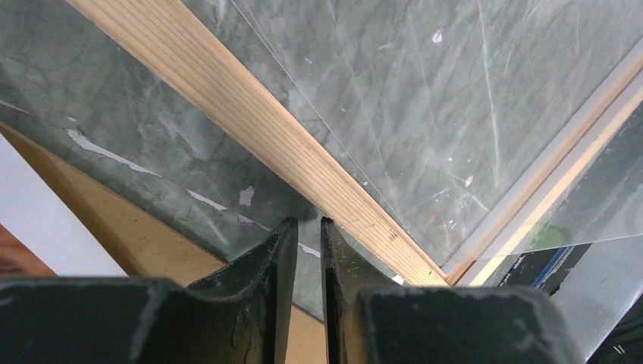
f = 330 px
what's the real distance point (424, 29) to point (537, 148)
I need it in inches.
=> roughly 5.6 in
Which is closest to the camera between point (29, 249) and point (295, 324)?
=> point (29, 249)
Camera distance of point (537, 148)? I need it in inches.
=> roughly 9.0 in
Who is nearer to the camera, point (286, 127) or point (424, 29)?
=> point (286, 127)
